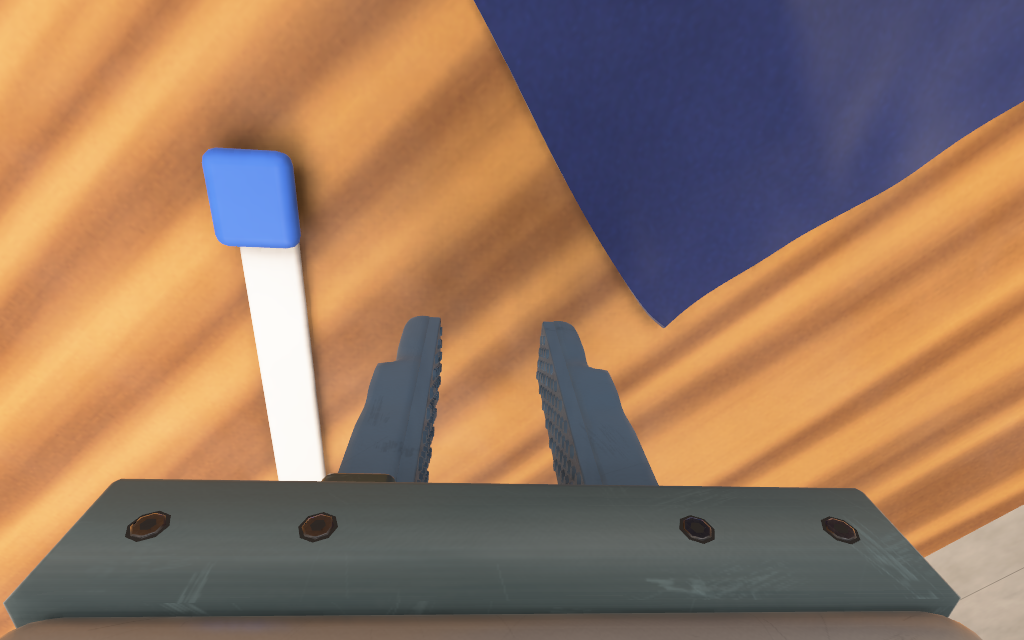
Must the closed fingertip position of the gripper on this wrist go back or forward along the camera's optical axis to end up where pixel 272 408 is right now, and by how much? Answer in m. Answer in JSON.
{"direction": "forward", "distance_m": 0.021}

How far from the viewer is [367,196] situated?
0.159 metres

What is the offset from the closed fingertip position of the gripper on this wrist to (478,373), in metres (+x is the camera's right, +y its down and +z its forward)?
(-0.005, 0.011, 0.025)

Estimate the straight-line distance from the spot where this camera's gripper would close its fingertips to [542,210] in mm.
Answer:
46

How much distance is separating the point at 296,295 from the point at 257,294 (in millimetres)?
12

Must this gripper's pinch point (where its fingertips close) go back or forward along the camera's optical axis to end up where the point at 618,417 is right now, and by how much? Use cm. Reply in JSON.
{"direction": "back", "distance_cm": 4.8}

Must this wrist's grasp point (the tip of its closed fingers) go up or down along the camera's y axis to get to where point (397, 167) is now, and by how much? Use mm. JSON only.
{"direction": "up", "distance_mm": 55}

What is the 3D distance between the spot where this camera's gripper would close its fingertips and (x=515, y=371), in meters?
0.029

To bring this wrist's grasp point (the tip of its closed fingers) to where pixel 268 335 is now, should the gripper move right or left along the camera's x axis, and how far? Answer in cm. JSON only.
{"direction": "left", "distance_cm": 7.5}

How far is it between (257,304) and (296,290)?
1.4cm

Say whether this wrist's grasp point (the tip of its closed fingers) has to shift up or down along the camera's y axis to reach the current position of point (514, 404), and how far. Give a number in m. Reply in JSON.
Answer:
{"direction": "down", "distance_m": 0.024}

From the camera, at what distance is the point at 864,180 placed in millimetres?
164

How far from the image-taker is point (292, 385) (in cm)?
18.1

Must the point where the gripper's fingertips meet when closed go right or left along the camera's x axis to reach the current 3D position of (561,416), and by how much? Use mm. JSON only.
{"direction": "right", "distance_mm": 19}

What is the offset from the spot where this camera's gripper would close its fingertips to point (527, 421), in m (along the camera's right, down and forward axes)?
(0.013, 0.031, 0.036)

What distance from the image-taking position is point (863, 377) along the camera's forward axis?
20.0 cm

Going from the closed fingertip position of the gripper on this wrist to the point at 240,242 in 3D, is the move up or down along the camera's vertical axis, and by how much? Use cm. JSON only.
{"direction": "up", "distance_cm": 3.1}

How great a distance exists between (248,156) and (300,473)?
0.119 m

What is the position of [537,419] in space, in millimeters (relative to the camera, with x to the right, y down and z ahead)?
(10, 38, 199)

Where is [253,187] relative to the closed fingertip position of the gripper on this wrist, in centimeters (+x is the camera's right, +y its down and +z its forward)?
(-6.5, -4.5, -2.0)
